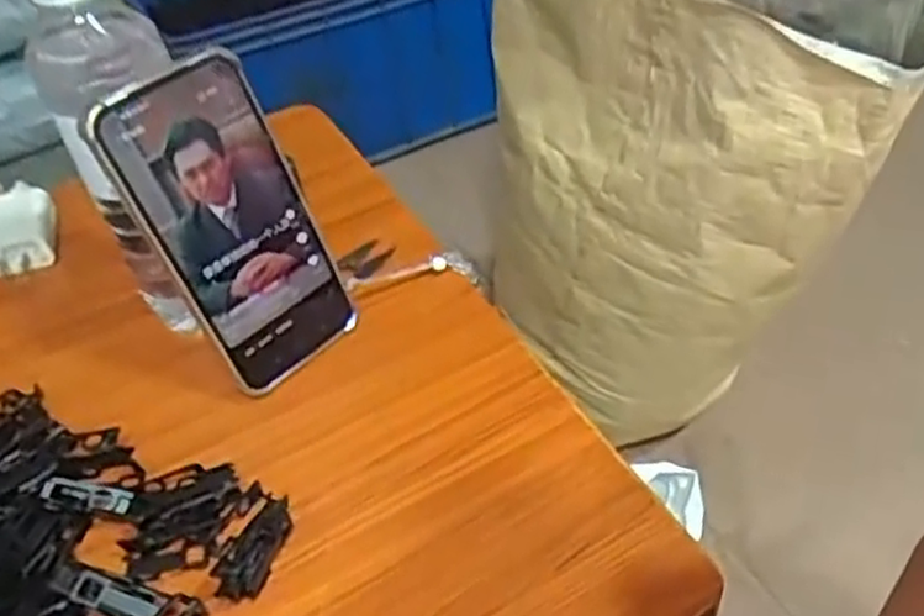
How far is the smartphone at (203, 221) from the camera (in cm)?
45.9
